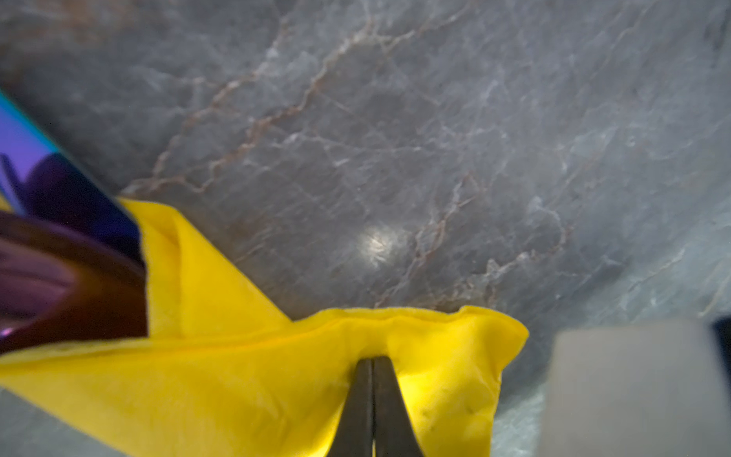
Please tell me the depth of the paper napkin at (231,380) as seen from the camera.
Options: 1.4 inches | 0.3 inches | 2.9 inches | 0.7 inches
2.9 inches
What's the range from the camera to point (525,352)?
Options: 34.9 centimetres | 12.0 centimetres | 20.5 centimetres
12.0 centimetres
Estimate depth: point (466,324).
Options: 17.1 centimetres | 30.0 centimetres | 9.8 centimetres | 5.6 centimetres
9.8 centimetres
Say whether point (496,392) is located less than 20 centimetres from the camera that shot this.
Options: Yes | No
Yes
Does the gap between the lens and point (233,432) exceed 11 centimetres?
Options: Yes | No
No
